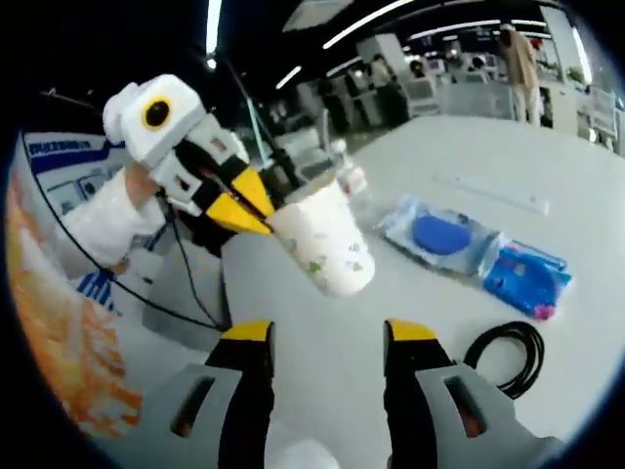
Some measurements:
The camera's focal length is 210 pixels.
Query: Along the viewing direction, how far away is point (219, 208)?
1) 13.3 centimetres
2) 20.2 centimetres
Result: 1
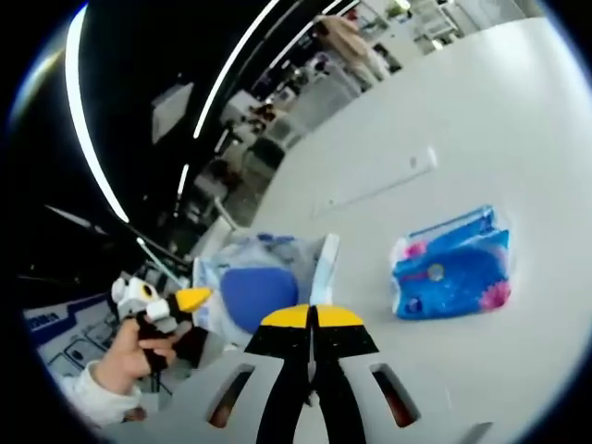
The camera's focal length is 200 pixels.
Query: Along the viewing direction, how far away is point (391, 287)?
1) 98.2 centimetres
2) 45.8 centimetres
3) 21.4 centimetres
Result: 3
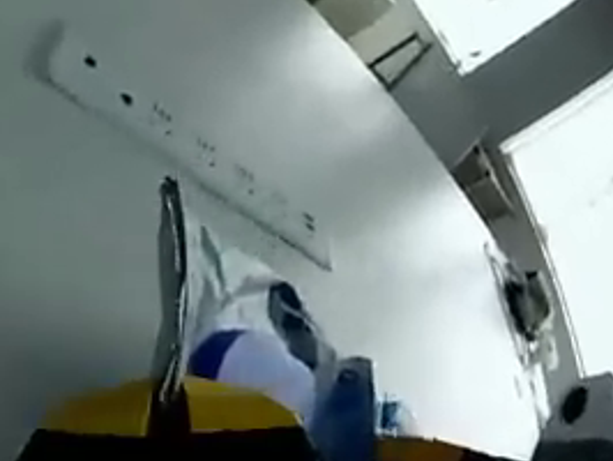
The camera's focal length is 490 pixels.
Query: Along the viewing direction, how far away is point (28, 116)?
1) 14.9 centimetres
2) 21.0 centimetres
Result: 2
